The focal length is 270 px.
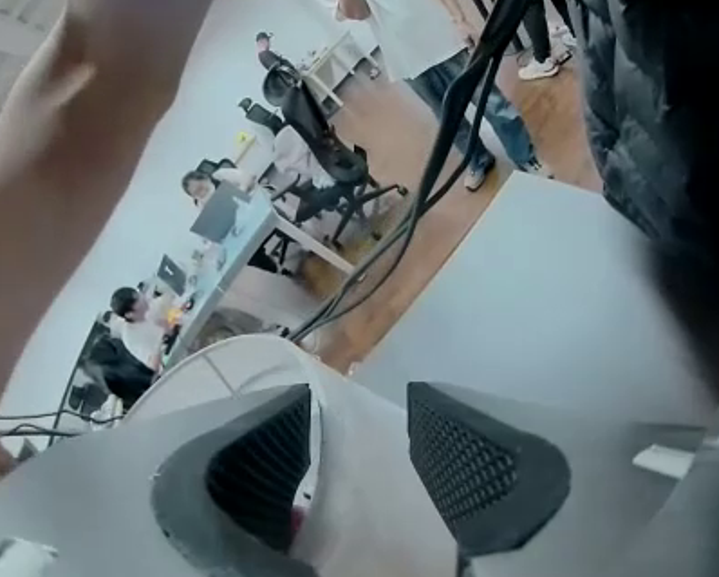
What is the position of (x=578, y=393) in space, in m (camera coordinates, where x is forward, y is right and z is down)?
(0.272, 0.257, 0.132)

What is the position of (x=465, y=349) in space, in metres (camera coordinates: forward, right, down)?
(0.394, 0.155, 0.093)

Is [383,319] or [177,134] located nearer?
[383,319]

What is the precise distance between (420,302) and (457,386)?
156mm

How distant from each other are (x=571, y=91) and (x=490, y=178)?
786 millimetres

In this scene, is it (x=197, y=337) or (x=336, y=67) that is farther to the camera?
(x=336, y=67)

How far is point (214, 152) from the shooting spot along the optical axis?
3.570 metres

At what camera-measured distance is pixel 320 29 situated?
3196 mm

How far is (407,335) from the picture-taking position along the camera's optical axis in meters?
0.472

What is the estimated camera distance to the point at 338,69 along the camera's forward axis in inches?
147.94

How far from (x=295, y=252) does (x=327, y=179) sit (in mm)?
1036

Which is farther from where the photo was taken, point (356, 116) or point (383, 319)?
point (356, 116)

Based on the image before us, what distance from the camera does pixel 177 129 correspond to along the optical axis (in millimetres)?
3161

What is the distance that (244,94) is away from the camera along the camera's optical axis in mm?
3325

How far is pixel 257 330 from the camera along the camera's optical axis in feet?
6.666

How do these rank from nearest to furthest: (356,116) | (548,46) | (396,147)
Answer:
(548,46) → (396,147) → (356,116)

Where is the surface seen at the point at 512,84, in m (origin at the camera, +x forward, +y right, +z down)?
(1.445, 1.097, -1.384)

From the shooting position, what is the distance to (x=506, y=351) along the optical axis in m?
0.352

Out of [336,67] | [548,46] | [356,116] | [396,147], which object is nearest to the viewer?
[548,46]

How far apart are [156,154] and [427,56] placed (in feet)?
13.920

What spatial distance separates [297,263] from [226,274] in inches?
41.98

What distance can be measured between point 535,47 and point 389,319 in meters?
2.069

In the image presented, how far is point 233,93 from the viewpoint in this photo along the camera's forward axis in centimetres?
324.2
